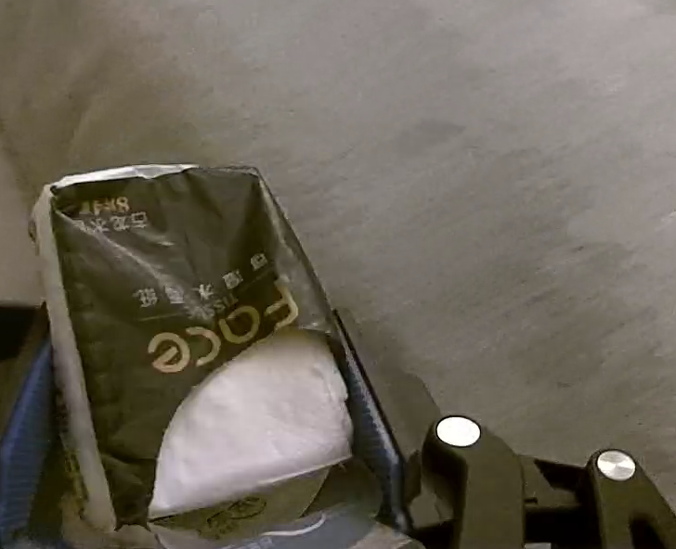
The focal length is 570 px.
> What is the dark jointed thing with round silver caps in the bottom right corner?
Part of the gripper
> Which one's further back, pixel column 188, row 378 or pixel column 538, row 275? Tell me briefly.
Pixel column 538, row 275.
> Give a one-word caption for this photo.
Gripping
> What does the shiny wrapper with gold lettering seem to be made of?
Thin plastic film
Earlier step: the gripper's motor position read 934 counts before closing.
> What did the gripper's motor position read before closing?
It read 934 counts before closing.
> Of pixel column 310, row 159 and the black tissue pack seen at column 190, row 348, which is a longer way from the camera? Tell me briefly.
Pixel column 310, row 159 is the more distant one.
